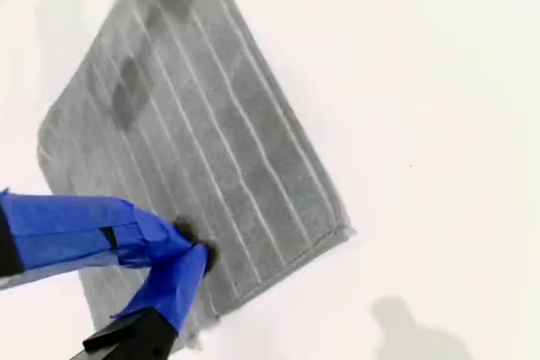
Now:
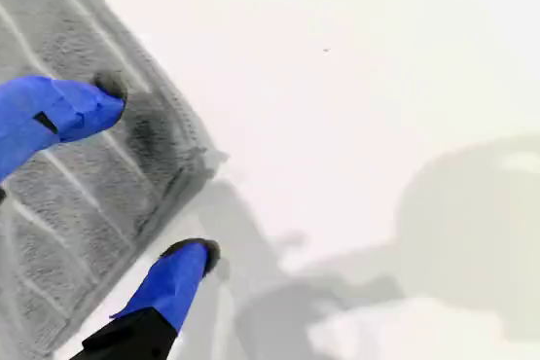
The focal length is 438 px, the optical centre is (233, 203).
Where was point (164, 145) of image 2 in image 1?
[316, 212]
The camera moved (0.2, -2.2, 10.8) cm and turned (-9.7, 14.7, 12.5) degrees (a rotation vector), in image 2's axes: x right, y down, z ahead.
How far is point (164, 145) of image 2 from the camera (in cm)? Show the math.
Match in image 1: (316, 212)
Lens distortion: small
Without the rotation = (316, 212) rotated by (9.7, -14.7, -12.5) degrees = (195, 132)
Shift in x = 195 - 164 = 31 px
Pixels from centre = 195 - 233 = -38 px
Depth = (focal length * move right - pixels from centre * move ahead) / shift = (438 * 0.2 - (-38) * 10.8) / 31 = (87.6 - (-410.4)) / 31 = 498 / 31 = 16.1 cm
